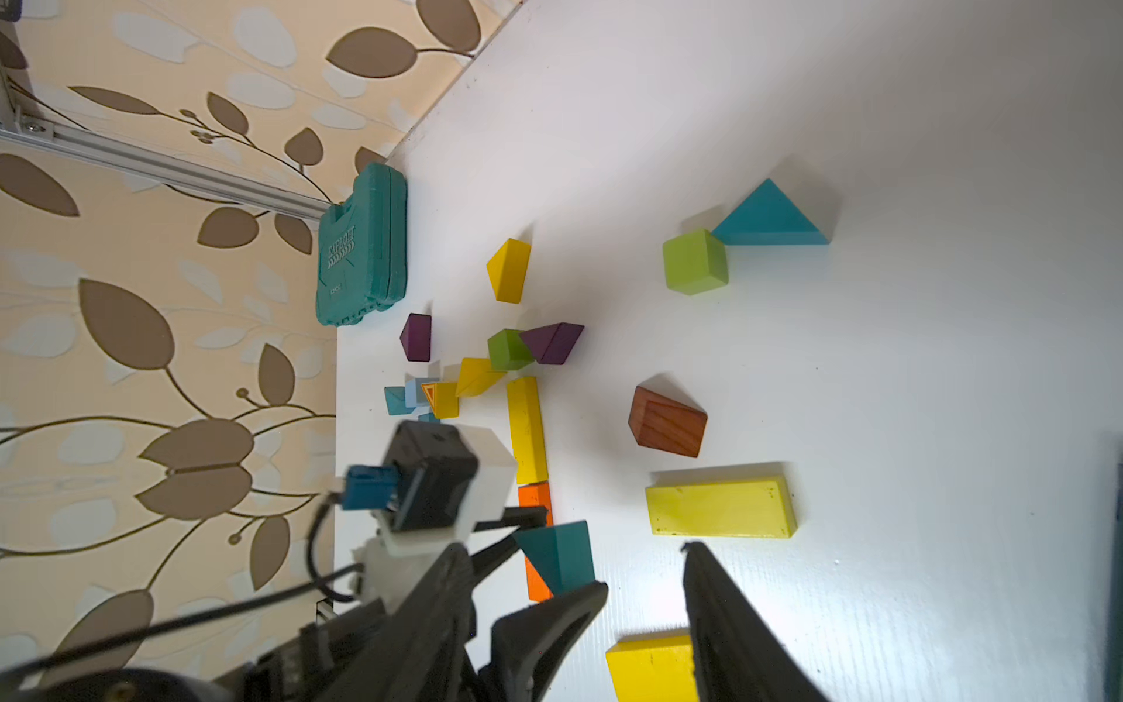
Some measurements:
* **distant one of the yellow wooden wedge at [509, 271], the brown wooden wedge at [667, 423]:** yellow wooden wedge
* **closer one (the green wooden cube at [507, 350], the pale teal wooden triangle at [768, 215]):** pale teal wooden triangle
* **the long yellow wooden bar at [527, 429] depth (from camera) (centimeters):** 35.9
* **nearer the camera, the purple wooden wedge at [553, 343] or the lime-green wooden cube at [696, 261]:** lime-green wooden cube
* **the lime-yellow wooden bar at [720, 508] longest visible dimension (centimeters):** 8.9
